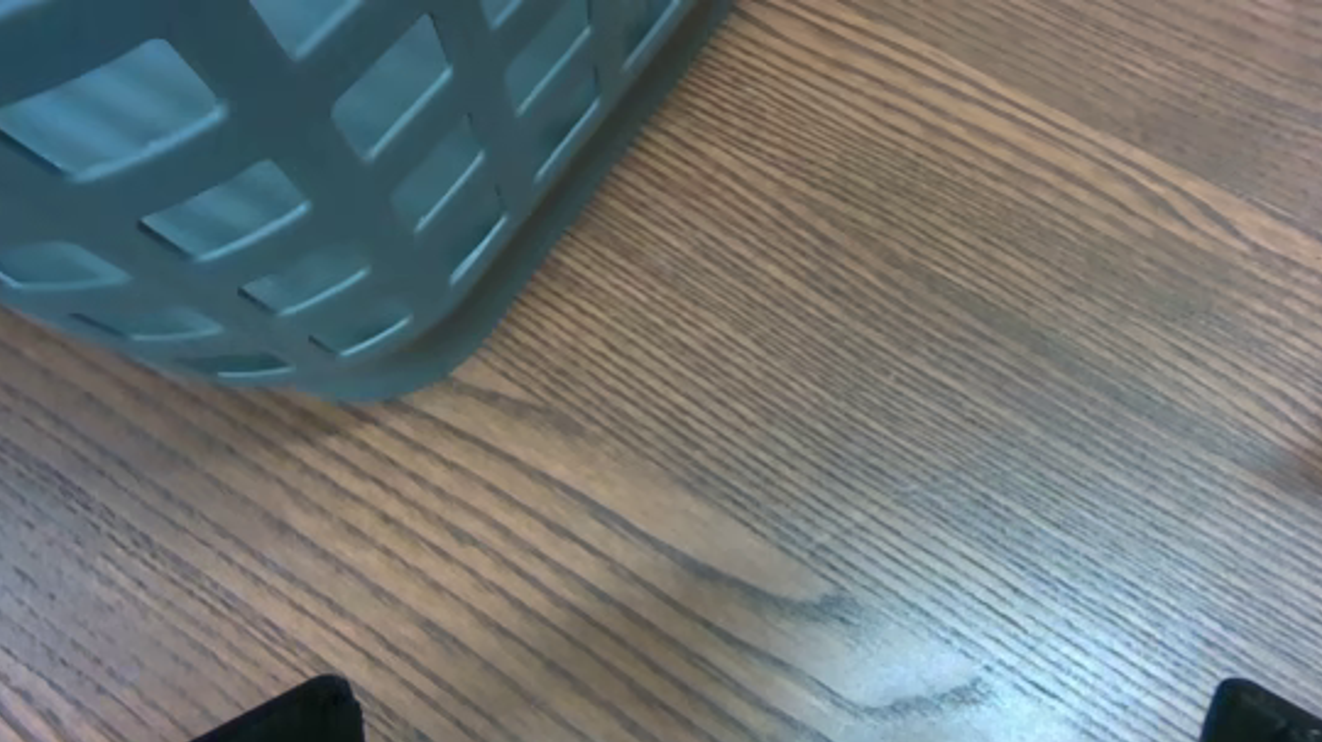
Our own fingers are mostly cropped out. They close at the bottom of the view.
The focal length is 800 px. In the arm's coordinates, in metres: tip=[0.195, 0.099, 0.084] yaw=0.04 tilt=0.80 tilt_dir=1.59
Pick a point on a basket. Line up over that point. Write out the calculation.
Basket: at (272, 162)
Spot straight below the gripper: (756, 726)
Gap right in the picture ≈ -0.070 m
Gap up in the picture ≈ 0.075 m
Picture right, in the arm's axes = (cos(yaw), sin(yaw)) = (cos(0.04), sin(0.04)) = (0.999, 0.040)
Picture up, in the arm's axes = (-sin(yaw), cos(yaw)) = (-0.040, 0.999)
Move = gap right * picture right + gap up * picture up = -0.070 * (0.999, 0.040) + 0.075 * (-0.040, 0.999) = (-0.073, 0.072) m
New position = tip + move = (0.195, 0.099) + (-0.073, 0.072) = (0.122, 0.171) m
Distance to move = sqrt((-0.073)^2 + 0.072^2) = 0.103 m
Lined up before the move (within 0.02 m)? 0.103 >= 0.02, so no
